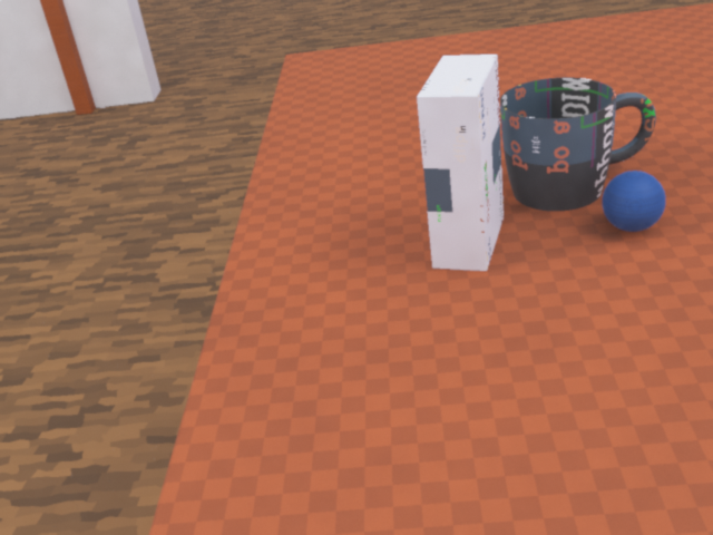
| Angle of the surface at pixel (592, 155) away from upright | 4° |
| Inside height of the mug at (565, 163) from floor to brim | 7 cm |
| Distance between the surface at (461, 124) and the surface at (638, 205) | 13 cm |
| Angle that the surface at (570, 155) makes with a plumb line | 3° |
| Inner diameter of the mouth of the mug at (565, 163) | 8 cm |
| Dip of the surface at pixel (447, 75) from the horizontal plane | 0° |
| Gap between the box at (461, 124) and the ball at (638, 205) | 7 cm |
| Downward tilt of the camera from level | 31° |
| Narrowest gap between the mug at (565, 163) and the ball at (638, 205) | 2 cm |
